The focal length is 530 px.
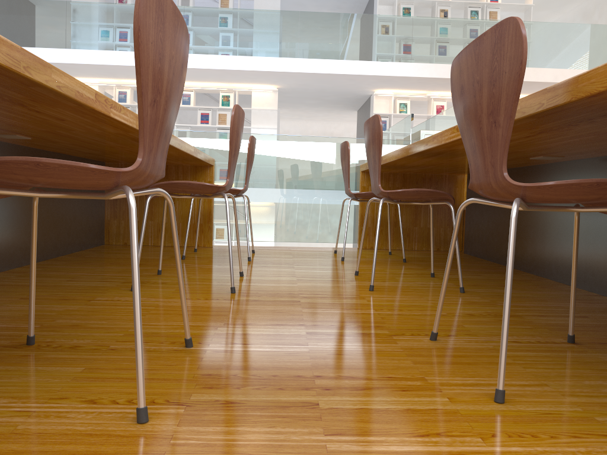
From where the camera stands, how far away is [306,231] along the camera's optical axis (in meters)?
3.80

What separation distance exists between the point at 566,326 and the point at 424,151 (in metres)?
0.90

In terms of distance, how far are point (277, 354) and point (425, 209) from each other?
2.81 metres

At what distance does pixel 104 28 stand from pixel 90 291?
7558mm

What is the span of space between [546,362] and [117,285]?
1.50 meters

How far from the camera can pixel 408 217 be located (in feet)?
12.5

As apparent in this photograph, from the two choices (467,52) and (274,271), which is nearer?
(467,52)

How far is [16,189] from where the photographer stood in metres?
0.93

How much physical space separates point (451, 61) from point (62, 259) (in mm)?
7371

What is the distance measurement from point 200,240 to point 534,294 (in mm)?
2219

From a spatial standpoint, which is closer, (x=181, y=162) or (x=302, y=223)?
(x=181, y=162)

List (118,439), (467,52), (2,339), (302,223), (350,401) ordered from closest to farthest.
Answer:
1. (118,439)
2. (350,401)
3. (467,52)
4. (2,339)
5. (302,223)

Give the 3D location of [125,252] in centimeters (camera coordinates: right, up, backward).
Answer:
(-106, -15, -313)

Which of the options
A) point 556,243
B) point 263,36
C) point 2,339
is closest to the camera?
point 2,339

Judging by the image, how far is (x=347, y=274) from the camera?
248cm

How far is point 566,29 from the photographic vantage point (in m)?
8.53

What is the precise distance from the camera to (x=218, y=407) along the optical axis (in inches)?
34.5

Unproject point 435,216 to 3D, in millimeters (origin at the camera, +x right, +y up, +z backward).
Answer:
(955, 79, -3807)

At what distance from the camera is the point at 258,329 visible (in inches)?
55.4

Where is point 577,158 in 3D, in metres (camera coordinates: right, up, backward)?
(1.17, 0.30, -2.25)

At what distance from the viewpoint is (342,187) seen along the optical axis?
12.5 ft

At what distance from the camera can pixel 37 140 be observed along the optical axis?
2.15 m

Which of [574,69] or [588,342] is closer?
[588,342]
